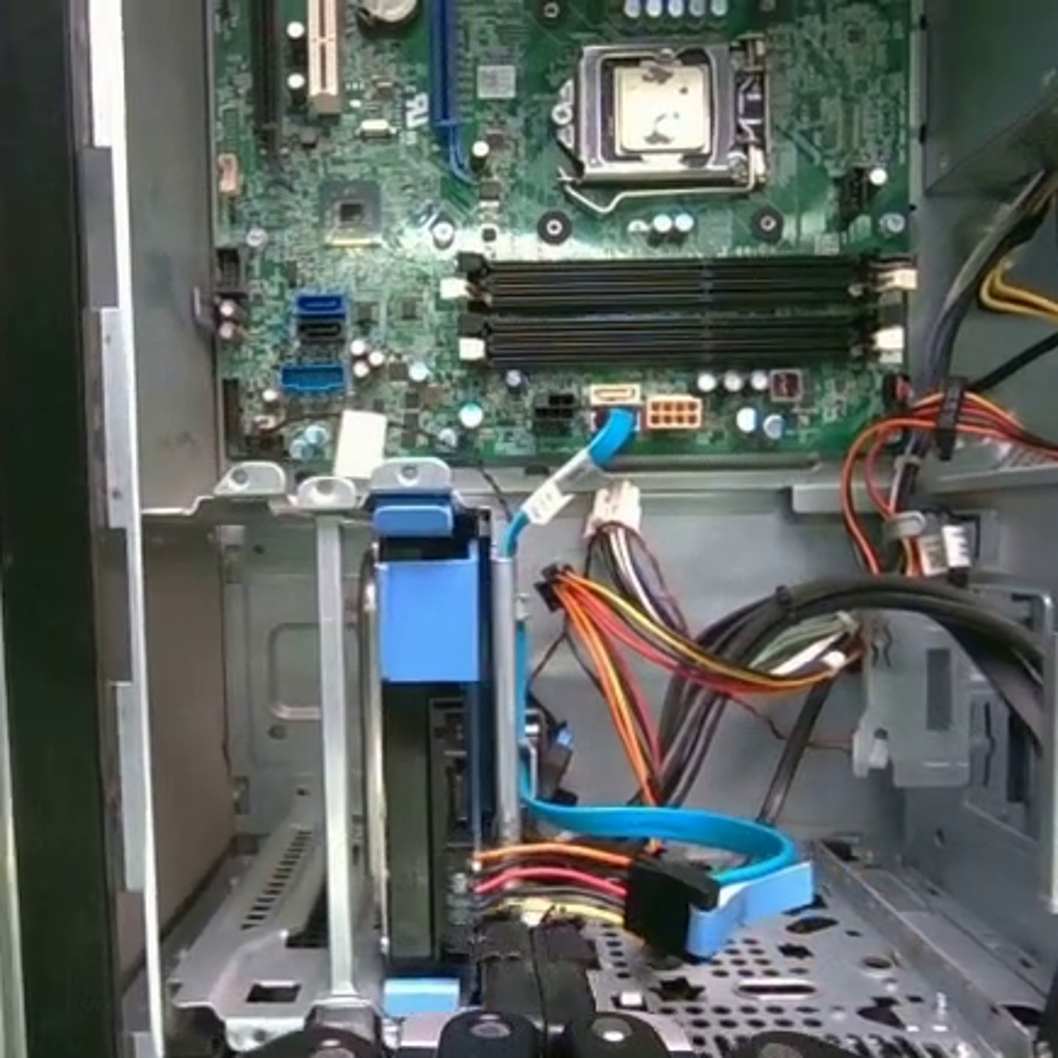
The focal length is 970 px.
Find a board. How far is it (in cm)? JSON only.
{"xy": [290, 232], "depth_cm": 34.3}
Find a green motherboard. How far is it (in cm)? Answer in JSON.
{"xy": [494, 205], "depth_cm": 34.0}
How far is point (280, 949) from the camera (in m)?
0.25
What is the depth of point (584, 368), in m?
0.34
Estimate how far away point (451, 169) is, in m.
0.33
